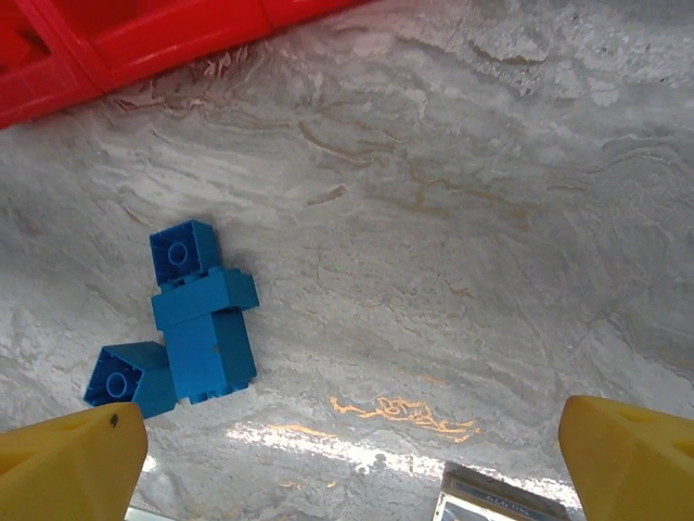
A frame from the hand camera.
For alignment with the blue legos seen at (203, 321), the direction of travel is left.
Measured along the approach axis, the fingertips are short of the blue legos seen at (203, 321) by 11.8 cm.
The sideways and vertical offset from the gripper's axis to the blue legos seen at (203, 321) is 7.7 cm left and 5.1 cm down.
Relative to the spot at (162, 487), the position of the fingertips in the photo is higher.
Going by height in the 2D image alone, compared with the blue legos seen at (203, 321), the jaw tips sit lower.
